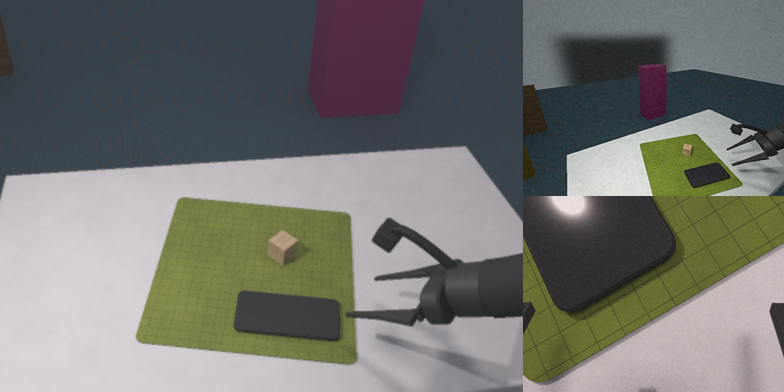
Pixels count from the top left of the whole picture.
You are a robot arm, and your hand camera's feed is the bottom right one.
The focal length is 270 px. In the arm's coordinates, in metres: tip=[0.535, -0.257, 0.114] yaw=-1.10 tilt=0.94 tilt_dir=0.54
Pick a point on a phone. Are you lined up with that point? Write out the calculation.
Phone: at (579, 212)
Spot straight below the gripper: (670, 313)
Offset right in the picture ≈ -0.051 m
Offset up in the picture ≈ 0.055 m
Picture right, in the arm's axes = (cos(yaw), sin(yaw)) = (cos(-1.10), sin(-1.10)) = (0.454, -0.891)
Picture up, in the arm's axes = (-sin(yaw), cos(yaw)) = (0.891, 0.454)
Move = offset right · picture right + offset up · picture up = -0.051 · (0.454, -0.891) + 0.055 · (0.891, 0.454) = (0.026, 0.070) m
New position = tip + move = (0.535, -0.257) + (0.026, 0.070) = (0.561, -0.187) m
Distance to move = √(0.026² + 0.070²) = 0.075 m
Lined up (within 0.02 m)? 0.075 ≥ 0.02, so no
